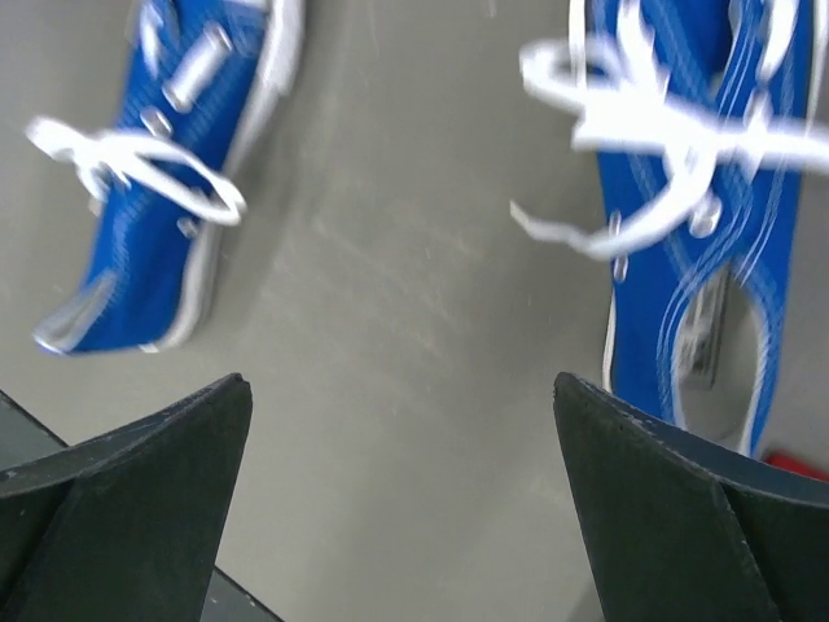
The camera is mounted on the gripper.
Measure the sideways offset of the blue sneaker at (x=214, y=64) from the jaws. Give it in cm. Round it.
9 to the left
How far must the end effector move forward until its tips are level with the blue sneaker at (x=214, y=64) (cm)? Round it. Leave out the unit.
16
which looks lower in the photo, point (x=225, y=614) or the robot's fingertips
point (x=225, y=614)
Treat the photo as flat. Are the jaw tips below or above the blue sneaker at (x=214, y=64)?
below
